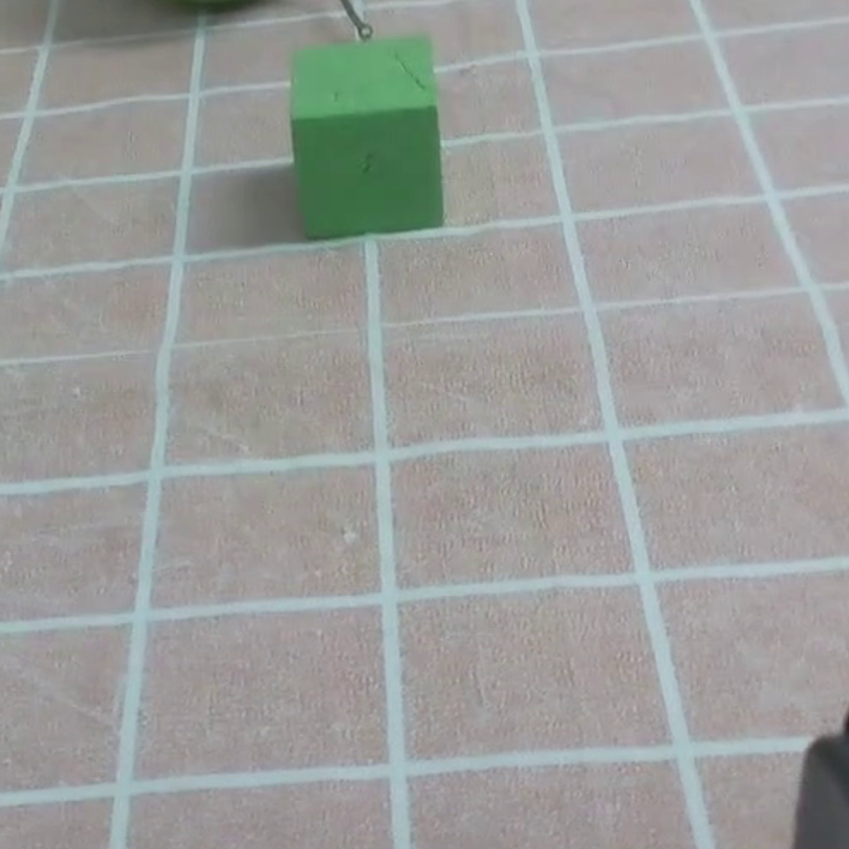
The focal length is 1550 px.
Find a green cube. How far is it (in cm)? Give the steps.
Position in the image: (365, 89)
Edge pixels: (357, 43), (375, 232)
Size in the image = √((375 - 357)² + (232 - 43)²) = 190 px
Physical size ≈ 4.8 cm
Distance = focal length · physical size / size in the image = 1550 · 4.8 / 190 = 39.2 cm
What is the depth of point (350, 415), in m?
0.349
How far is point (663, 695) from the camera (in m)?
0.281
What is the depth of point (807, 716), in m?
0.274
